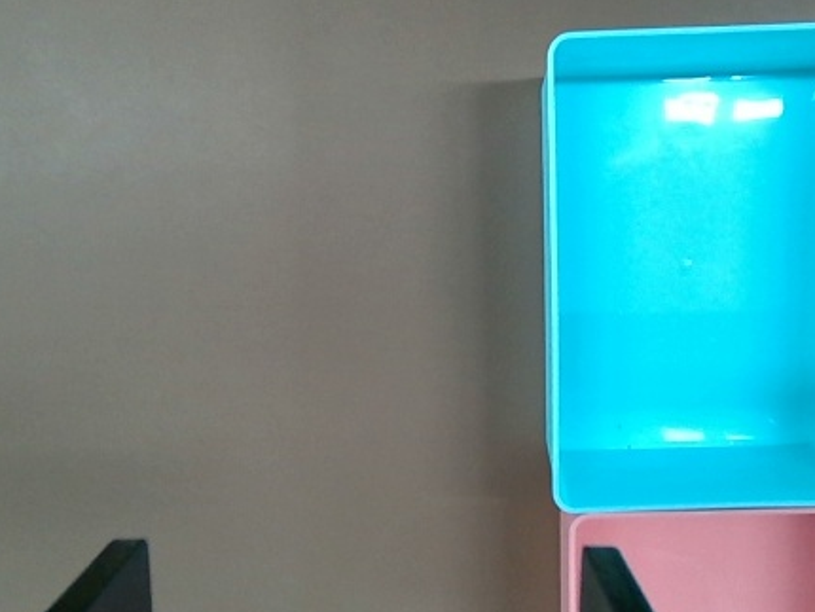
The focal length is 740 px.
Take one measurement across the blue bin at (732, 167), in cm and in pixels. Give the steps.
Actual size ~ 31.8 cm
Edges: (734, 27), (742, 507)
Size in the image = sqrt((742 - 734)**2 + (507 - 27)**2) = 480 px
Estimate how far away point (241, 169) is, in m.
0.58
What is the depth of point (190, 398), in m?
0.60
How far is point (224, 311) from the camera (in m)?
0.59
